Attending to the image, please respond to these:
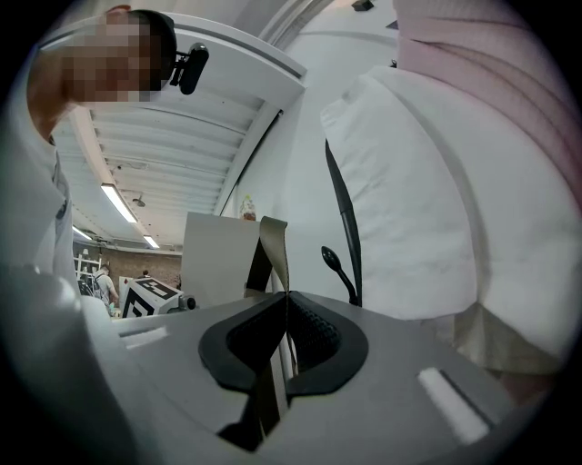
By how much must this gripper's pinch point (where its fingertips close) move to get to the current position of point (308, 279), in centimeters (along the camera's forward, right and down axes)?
(38.7, 7.5, 14.1)

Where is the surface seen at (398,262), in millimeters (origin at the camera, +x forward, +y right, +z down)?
(77, 73, 23)

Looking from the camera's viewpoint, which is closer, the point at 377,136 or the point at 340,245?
the point at 377,136

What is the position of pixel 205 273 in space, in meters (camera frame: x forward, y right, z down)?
(0.481, -0.338, 0.184)

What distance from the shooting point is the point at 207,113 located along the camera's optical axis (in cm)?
91.8

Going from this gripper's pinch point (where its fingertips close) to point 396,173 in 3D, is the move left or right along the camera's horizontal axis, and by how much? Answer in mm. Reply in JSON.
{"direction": "right", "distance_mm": 85}

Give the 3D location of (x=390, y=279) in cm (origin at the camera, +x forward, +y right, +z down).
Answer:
(7.9, 6.9, 3.6)

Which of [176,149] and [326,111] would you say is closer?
[326,111]

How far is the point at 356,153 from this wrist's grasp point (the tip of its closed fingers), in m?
0.147

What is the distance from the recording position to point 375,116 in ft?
0.320

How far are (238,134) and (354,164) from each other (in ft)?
5.086

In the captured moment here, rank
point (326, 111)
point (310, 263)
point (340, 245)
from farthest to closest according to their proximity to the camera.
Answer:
point (310, 263)
point (340, 245)
point (326, 111)

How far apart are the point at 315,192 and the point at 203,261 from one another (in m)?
0.530

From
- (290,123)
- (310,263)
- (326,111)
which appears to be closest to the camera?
(326,111)

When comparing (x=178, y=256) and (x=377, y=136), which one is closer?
(x=377, y=136)

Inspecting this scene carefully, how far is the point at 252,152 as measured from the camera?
1.219 meters

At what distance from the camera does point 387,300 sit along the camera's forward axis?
0.076 metres

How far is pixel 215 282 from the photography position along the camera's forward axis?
0.492 meters

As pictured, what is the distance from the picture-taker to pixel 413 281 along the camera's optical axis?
0.065 metres

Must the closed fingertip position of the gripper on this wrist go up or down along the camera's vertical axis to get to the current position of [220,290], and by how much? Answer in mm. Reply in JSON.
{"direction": "down", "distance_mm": 200}

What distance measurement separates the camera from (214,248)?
1.756 ft

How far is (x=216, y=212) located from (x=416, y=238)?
271.1cm

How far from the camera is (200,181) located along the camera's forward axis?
1.716 meters

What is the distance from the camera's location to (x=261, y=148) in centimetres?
112.9

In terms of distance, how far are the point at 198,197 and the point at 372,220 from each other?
2.588m

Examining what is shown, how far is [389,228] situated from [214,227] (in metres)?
0.631

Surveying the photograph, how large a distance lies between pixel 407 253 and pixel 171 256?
541.8 cm
